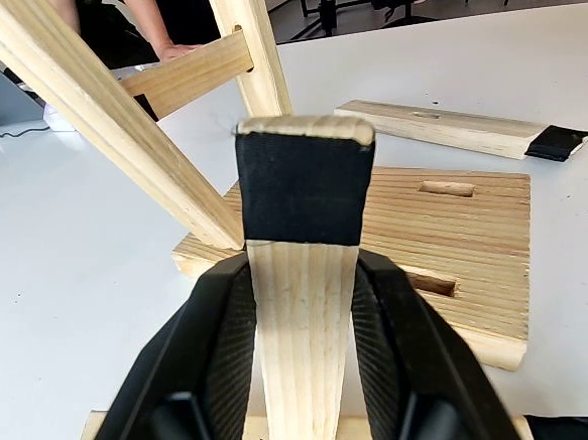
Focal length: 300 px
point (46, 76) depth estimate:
0.130 m
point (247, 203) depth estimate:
0.076 m
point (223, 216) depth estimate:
0.201 m
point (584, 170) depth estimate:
0.236 m
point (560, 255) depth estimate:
0.189 m
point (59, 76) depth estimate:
0.129 m
